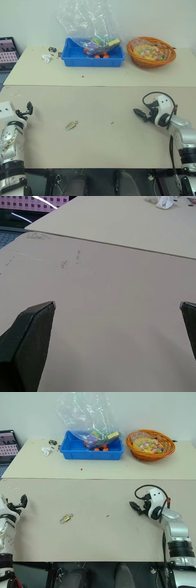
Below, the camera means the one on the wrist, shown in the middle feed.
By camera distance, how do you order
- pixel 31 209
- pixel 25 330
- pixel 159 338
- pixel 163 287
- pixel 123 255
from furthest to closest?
pixel 31 209 → pixel 123 255 → pixel 163 287 → pixel 159 338 → pixel 25 330

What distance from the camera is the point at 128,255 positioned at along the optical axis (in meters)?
0.220

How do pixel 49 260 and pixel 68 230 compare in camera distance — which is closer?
pixel 49 260

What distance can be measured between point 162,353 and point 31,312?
81mm

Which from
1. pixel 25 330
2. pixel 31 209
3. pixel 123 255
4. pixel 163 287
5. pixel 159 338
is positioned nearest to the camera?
pixel 25 330

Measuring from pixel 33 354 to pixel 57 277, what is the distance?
12.0 cm

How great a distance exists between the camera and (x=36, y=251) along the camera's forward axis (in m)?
0.224

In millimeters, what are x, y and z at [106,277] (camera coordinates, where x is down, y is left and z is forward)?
(-16, -8, 185)

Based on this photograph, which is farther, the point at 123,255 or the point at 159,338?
the point at 123,255

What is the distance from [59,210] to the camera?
34.5 cm

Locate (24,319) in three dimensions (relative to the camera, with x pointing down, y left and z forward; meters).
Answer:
(0.010, 0.028, 0.073)

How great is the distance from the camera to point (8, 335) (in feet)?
0.213

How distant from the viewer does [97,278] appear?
0.184 m

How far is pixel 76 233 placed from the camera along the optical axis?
0.262 meters

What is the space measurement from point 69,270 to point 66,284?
0.082 ft

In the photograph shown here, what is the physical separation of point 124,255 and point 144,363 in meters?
0.141

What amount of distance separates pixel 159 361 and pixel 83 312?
64 mm

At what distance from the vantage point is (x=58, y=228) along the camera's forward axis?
274 mm

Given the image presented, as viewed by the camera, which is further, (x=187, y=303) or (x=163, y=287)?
(x=163, y=287)

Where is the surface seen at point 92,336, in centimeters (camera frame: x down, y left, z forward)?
(2.9, 0.4, 12.7)

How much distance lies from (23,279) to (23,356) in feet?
0.423

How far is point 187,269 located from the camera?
200 millimetres

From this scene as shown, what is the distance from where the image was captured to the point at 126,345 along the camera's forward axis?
0.400 ft
